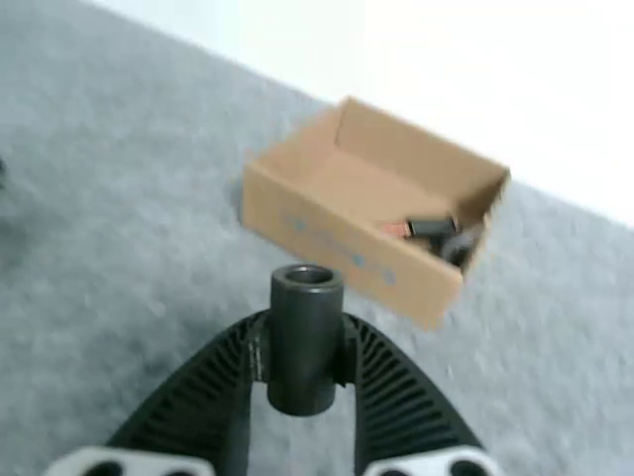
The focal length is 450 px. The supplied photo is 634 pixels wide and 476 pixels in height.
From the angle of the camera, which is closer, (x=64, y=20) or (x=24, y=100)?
(x=24, y=100)

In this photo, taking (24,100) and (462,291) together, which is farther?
(24,100)

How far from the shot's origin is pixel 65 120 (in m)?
0.372

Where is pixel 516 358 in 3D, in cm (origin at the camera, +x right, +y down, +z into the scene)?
(11.7, 7.5, 28.0)

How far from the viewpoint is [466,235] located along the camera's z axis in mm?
295

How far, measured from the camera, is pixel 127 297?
25.8 cm

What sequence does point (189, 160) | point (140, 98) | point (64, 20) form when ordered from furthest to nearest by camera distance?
point (64, 20) → point (140, 98) → point (189, 160)

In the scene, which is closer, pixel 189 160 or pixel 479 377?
pixel 479 377

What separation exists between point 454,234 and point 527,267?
0.068 m

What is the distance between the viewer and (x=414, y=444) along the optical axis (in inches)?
3.21

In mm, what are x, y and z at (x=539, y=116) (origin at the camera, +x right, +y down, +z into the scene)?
(193, -112, 413)

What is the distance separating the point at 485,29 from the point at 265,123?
0.706 feet

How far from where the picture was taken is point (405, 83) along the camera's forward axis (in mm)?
450

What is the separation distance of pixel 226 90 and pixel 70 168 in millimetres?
189

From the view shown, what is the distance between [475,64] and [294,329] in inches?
15.03

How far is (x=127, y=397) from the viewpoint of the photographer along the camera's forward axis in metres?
0.217

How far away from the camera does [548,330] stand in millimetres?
304

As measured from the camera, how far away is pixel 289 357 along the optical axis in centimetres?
11.2

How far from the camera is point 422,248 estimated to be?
338 mm

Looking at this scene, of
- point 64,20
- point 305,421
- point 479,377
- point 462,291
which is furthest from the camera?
point 64,20

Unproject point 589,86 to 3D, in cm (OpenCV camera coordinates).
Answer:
(22.3, -13.0, 38.3)

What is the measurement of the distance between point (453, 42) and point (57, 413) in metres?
0.408

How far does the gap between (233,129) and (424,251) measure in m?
0.210
